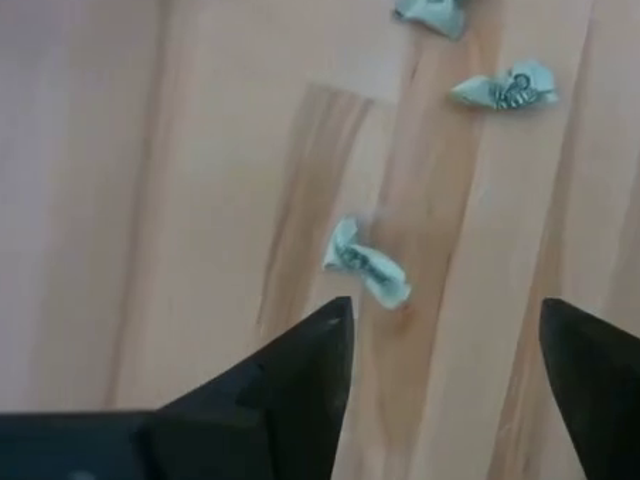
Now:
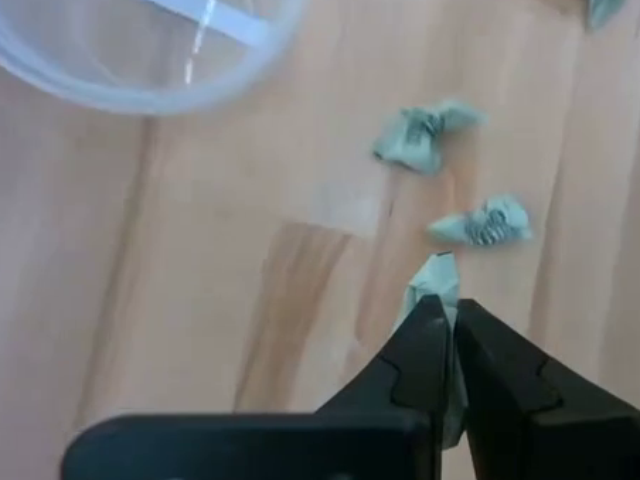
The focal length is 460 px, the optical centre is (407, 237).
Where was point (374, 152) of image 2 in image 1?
[394, 10]
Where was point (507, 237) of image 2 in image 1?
[532, 101]
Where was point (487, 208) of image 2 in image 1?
[512, 72]
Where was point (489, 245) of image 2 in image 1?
[513, 109]
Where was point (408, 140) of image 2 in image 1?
out of view
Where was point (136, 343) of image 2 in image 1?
[174, 203]
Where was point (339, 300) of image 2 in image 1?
[364, 165]
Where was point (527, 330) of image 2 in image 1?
[548, 204]
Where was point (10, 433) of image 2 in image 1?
[71, 283]
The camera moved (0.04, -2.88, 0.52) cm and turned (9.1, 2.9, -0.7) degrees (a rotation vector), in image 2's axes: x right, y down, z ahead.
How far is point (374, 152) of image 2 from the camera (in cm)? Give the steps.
Same point in image 1: (394, 10)
Lens distortion: small
With the camera's turn undone = (394, 10) rotated by (-9.1, -2.9, 0.7) degrees = (374, 94)
Parallax in y = 94 − 152 = -58 px
Pixels from centre = 94 − 237 = -143 px
Depth = (focal length × move down − pixels from centre × move ahead) / parallax = (460 × (-2.88) − (-143) × 0.52) / (-58) = (-1324.8 − (-74.36)) / (-58) = -1250.44 / (-58) = 21.6 cm
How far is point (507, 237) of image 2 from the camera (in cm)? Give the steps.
Same point in image 1: (532, 101)
Lens distortion: small
With the camera's turn undone = (532, 101) rotated by (-9.1, -2.9, 0.7) degrees = (505, 180)
Parallax in y = 180 − 237 = -57 px
Pixels from centre = 180 − 237 = -57 px
Depth = (focal length × move down − pixels from centre × move ahead) / parallax = (460 × (-2.88) − (-57) × 0.52) / (-57) = (-1324.8 − (-29.64)) / (-57) = -1295.16 / (-57) = 22.7 cm
